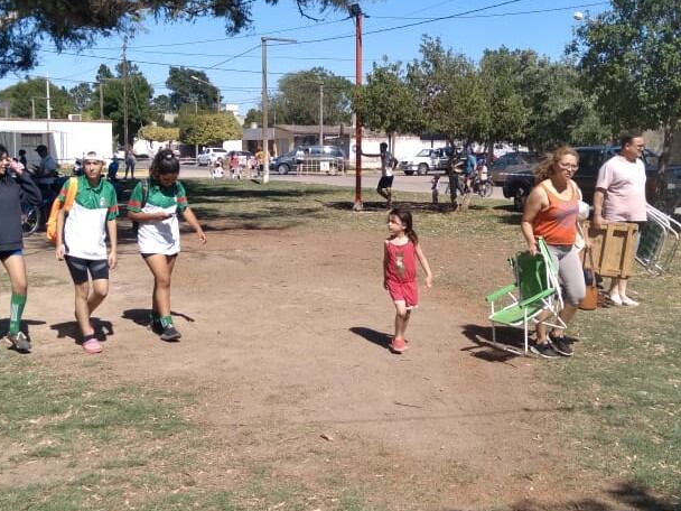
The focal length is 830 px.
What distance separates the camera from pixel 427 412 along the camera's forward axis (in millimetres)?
5548

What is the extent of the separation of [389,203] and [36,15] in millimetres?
9564

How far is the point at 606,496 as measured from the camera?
14.1 feet

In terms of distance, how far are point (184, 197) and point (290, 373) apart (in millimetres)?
1988

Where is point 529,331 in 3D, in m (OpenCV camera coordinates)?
(1.73, 0.69, 7.55)

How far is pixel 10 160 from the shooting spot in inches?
270

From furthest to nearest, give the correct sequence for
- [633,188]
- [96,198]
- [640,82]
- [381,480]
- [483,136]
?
1. [483,136]
2. [640,82]
3. [633,188]
4. [96,198]
5. [381,480]

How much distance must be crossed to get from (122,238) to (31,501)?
37.7 ft

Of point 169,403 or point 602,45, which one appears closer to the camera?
point 169,403

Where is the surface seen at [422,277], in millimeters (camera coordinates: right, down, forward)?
(1090, 289, 10920)

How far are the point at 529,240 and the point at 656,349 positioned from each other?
1668 millimetres

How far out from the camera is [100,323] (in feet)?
26.2

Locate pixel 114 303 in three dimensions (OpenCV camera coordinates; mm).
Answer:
(-2421, 510, 9005)

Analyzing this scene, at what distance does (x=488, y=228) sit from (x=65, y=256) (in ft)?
38.7

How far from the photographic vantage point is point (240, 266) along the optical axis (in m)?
11.8

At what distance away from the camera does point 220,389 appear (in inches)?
235

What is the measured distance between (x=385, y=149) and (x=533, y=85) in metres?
24.8

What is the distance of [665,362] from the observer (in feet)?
22.3

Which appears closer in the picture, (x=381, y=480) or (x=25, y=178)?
(x=381, y=480)

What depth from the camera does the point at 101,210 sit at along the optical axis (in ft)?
22.6

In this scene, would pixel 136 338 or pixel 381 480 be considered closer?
pixel 381 480

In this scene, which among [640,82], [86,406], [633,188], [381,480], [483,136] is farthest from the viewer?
[483,136]

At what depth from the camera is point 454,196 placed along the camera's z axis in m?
21.1
